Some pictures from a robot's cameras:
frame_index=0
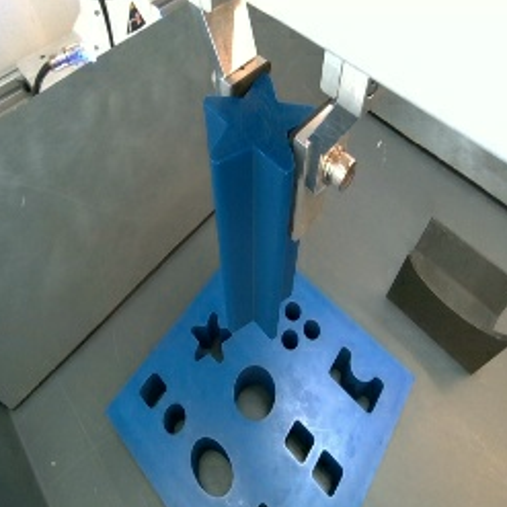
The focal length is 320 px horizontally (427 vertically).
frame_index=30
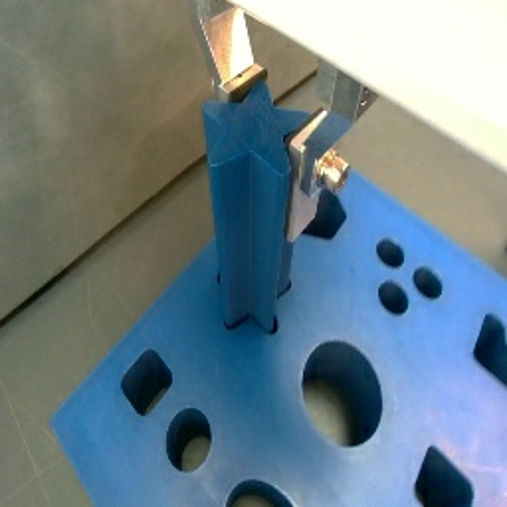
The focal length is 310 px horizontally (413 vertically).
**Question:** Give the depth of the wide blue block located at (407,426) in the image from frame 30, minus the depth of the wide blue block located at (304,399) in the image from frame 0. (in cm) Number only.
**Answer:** -16.9

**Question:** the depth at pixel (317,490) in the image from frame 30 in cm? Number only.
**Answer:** 14.7

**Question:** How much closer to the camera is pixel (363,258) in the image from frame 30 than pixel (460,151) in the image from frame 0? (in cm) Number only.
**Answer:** 35.2

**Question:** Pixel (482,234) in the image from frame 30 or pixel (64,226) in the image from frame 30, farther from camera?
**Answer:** pixel (482,234) in the image from frame 30

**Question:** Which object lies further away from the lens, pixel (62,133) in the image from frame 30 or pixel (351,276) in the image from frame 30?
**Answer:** pixel (62,133) in the image from frame 30

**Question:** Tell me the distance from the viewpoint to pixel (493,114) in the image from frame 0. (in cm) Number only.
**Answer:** 6.3

